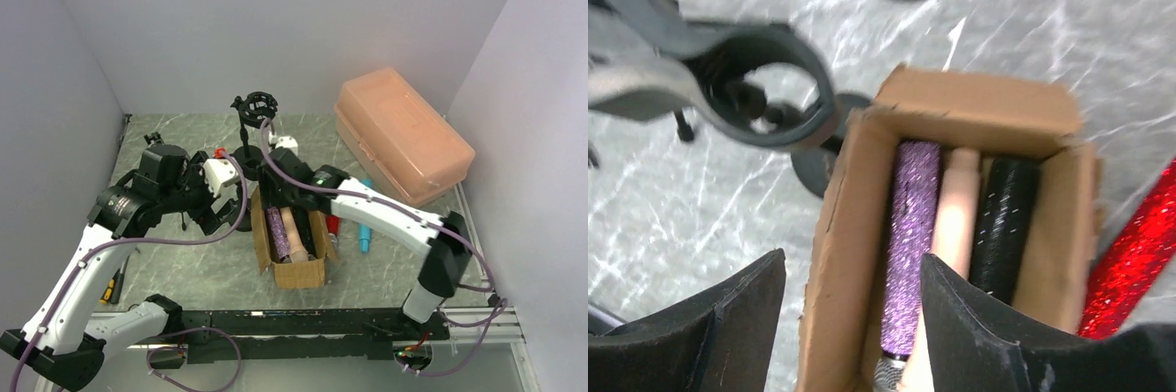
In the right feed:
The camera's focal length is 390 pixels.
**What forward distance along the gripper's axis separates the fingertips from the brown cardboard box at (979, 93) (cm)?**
13.6 centimetres

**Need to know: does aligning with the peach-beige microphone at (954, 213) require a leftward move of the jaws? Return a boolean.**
false

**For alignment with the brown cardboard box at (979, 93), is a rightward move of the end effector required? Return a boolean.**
true

